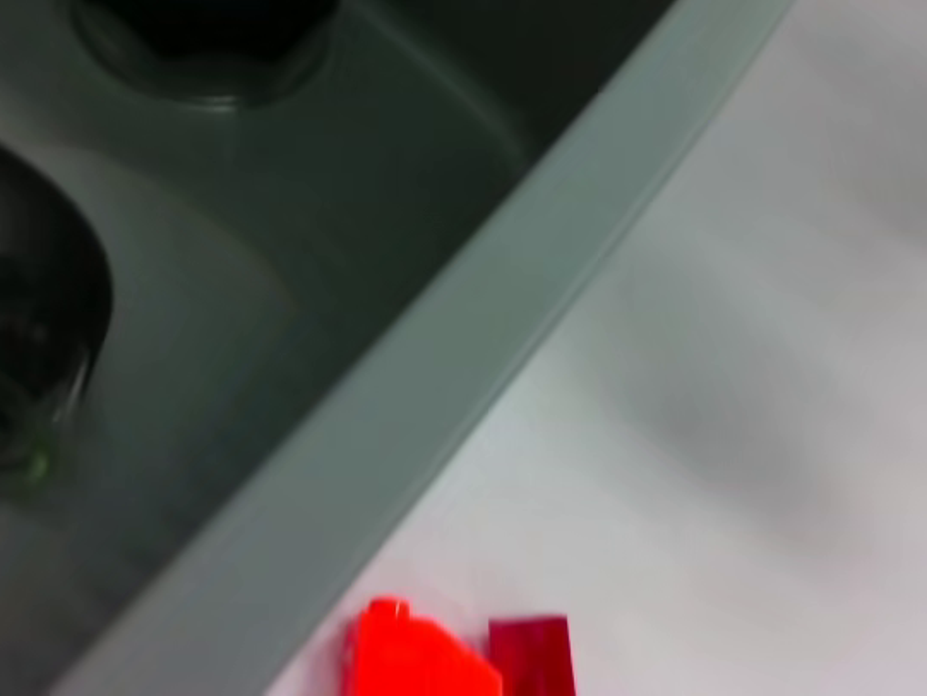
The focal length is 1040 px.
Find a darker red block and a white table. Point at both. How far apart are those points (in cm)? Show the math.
Darker red block: at (533, 657), depth ≈ 22.6 cm
White table: at (756, 352), depth ≈ 28.9 cm
Difference in the image plane ≈ 9.4 cm
Depth difference = 28.9 - 22.6 = 6.3 cm
Total distance = sqrt(difference in the image plane^2 + depth difference^2) = sqrt(9.4^2 + 6.3^2) = 11.3 cm
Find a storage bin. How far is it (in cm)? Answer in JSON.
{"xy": [514, 240], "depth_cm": 9.5}
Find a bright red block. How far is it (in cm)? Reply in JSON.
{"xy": [413, 654], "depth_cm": 21.6}
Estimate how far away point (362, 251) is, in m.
0.28
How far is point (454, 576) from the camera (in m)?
0.24
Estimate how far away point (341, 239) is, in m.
0.28
